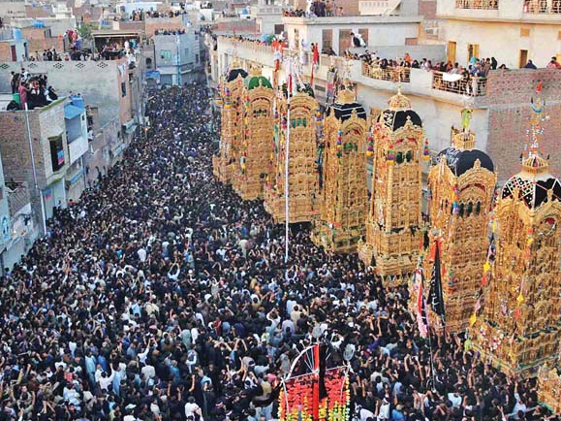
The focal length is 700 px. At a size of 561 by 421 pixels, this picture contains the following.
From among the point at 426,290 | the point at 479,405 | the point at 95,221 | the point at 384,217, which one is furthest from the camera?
the point at 95,221

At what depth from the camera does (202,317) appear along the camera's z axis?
15.1 metres

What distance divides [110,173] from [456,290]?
19049 millimetres

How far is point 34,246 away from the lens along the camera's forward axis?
2115 cm

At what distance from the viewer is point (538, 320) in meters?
13.1

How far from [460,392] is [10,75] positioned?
2458cm

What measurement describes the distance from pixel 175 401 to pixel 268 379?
1674mm

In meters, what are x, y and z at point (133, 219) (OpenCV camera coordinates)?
(-4.66, 0.29, 22.15)

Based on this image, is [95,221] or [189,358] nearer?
[189,358]

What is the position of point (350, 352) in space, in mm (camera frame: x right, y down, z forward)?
(1339, 2726, 13447)

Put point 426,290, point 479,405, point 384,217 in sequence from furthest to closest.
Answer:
point 384,217
point 426,290
point 479,405

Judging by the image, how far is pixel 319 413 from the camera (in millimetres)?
10250

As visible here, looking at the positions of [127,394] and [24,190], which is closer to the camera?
[127,394]

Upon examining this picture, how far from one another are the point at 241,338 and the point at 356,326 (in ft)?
7.62

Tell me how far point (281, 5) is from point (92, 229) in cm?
4410

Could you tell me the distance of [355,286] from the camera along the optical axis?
16.6 meters

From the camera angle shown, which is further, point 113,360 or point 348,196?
point 348,196

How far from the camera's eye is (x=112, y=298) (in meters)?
15.9

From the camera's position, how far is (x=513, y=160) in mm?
20290

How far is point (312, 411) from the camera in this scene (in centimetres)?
1023

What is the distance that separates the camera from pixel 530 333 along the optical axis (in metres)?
13.1

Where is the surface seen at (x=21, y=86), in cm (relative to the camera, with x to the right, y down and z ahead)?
(-815, -389, 2208)

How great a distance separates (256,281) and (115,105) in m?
19.3
